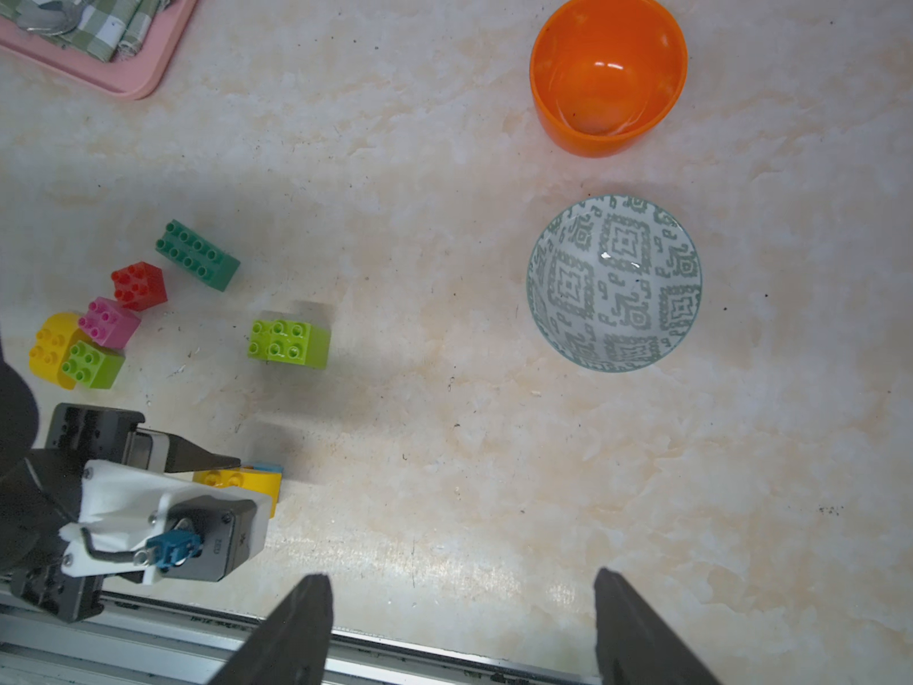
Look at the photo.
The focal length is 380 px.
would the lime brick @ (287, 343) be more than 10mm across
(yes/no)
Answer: Yes.
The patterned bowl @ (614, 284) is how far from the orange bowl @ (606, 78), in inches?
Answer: Roughly 6.1in.
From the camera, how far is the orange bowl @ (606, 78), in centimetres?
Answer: Roughly 30.5cm.
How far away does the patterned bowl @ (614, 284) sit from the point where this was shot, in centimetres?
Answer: Roughly 29.8cm.
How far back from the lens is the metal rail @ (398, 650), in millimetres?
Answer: Roughly 314mm.
